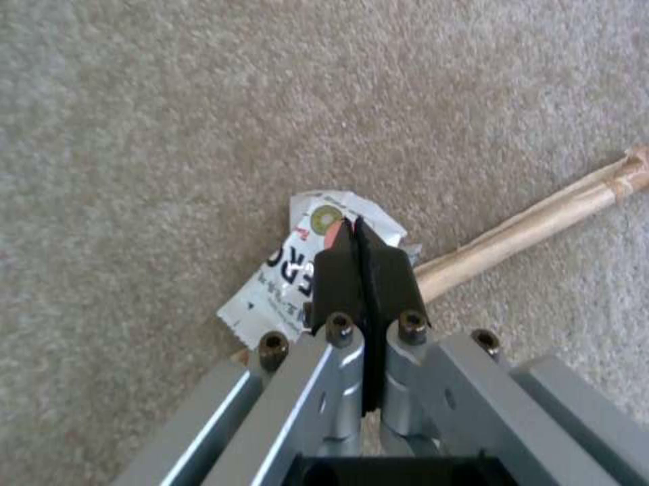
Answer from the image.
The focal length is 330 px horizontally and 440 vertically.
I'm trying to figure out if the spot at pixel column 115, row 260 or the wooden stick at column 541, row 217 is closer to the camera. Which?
the spot at pixel column 115, row 260
